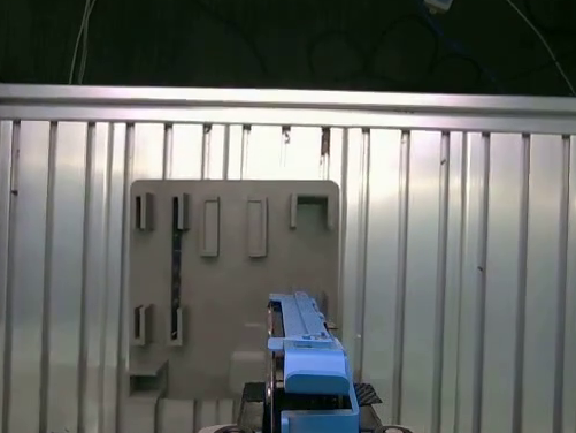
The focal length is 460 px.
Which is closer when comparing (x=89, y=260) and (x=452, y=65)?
(x=89, y=260)

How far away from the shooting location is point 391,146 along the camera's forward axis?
46.3cm

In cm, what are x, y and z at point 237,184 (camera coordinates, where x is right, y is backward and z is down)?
(-5.0, -45.2, -3.1)

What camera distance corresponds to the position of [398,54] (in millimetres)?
1306

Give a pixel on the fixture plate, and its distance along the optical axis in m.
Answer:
[233,279], 0.447 m

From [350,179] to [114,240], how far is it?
0.247m

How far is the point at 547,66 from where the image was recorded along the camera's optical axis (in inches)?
51.45

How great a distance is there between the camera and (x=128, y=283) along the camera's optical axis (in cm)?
45.7

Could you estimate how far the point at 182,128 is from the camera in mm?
463

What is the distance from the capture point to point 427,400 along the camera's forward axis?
0.451 meters

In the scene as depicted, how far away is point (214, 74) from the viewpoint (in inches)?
51.63

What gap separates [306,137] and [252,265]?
139 millimetres

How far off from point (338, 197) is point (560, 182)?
224 mm

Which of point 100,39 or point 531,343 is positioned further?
point 100,39

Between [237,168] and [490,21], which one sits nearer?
[237,168]

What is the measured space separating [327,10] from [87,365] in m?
1.175

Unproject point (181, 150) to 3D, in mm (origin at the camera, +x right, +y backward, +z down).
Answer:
(-109, -463, -67)

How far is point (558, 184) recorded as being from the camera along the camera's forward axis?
1.510 ft

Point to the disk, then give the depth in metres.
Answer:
(299, 331), 0.183 metres
